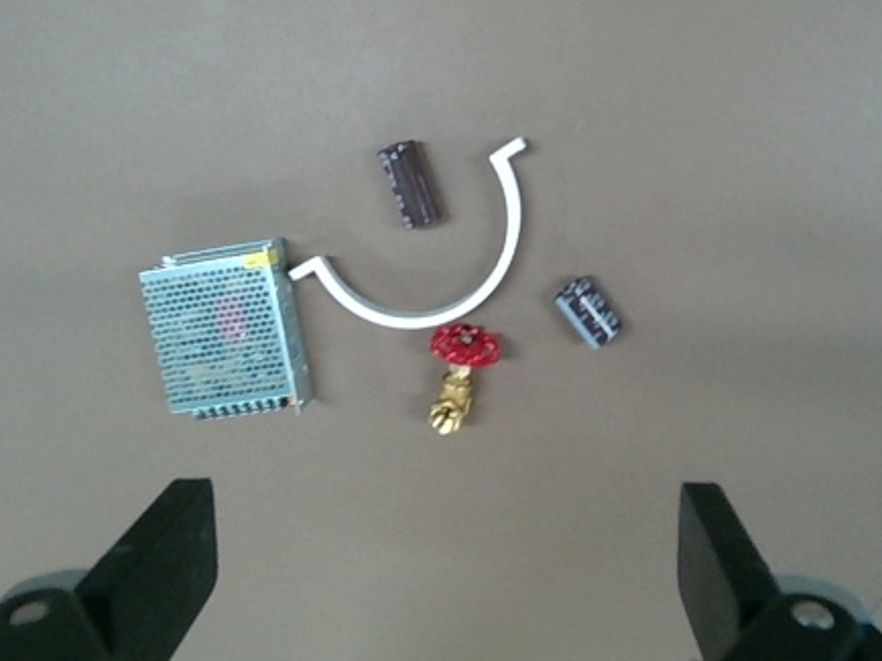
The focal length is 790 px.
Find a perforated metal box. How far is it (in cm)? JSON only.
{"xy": [220, 306], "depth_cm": 57.4}
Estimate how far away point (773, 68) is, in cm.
56.6
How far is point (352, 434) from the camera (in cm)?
62.0
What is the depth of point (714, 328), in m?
0.59
